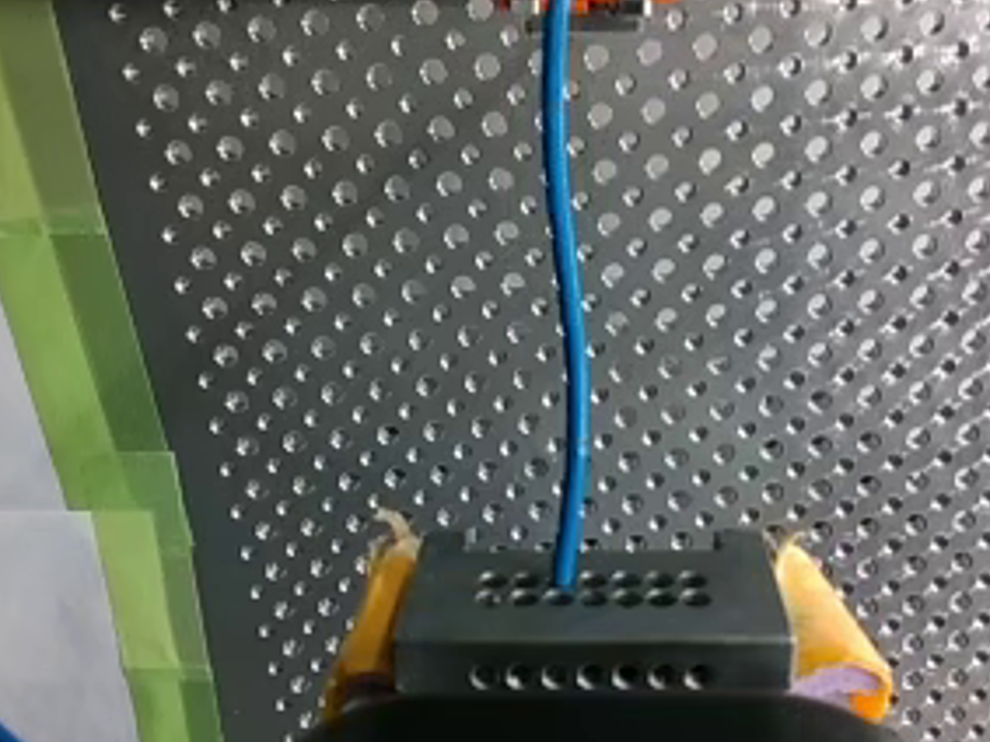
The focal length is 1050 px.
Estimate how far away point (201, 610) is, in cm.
47.6
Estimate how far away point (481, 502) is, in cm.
45.3
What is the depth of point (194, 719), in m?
0.499
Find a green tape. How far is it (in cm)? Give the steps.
Position in the image: (57, 341)
Edge pixels: (38, 418), (147, 389)
Apparent span = sqrt((147 - 38)^2 + (418 - 389)^2) = 113 px
True span ≈ 4.8 cm
Distance from the camera = focal length * true span / apparent span = 1050 * 4.8 / 113 = 44.6 cm
